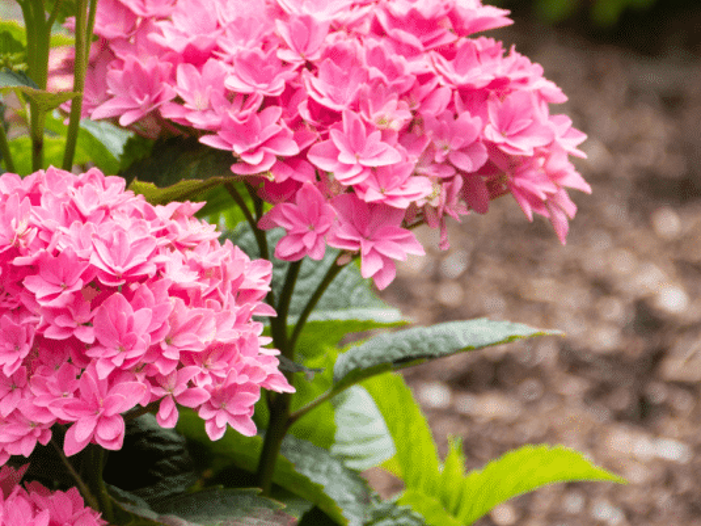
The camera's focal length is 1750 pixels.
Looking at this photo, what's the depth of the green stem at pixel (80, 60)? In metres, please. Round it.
0.53 metres.
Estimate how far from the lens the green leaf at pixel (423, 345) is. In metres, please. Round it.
0.57 metres.
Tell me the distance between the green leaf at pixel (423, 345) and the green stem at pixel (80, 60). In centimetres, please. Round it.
14 centimetres.
